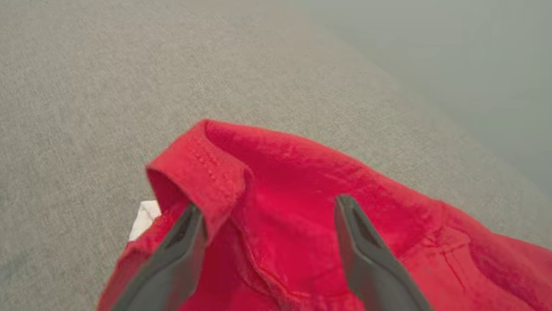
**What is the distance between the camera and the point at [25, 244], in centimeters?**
15.7 cm

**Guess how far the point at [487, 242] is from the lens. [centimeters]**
16.8 cm

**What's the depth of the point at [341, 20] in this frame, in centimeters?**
63.4 cm

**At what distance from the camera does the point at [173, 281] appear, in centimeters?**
7.3 cm

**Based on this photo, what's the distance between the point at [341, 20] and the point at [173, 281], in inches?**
25.7 in

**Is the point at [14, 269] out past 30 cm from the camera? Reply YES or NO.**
NO

